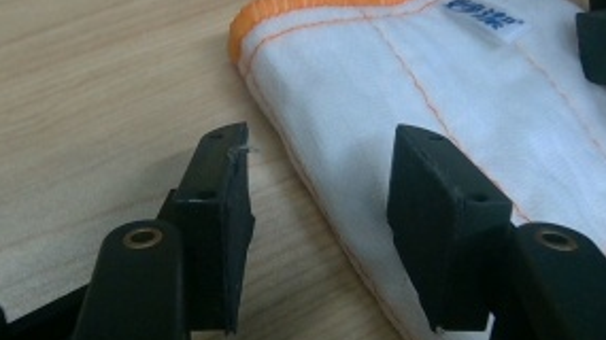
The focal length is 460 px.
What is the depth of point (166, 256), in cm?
6.5
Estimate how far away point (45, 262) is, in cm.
9.9
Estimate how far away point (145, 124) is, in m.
0.119
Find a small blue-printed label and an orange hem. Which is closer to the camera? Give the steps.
Small blue-printed label: at (490, 18), depth ≈ 14.5 cm
Orange hem: at (277, 5), depth ≈ 10.9 cm
Compare the depths: 10.9 < 14.5
Closer: orange hem
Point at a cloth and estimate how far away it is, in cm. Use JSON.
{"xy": [443, 54], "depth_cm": 12.8}
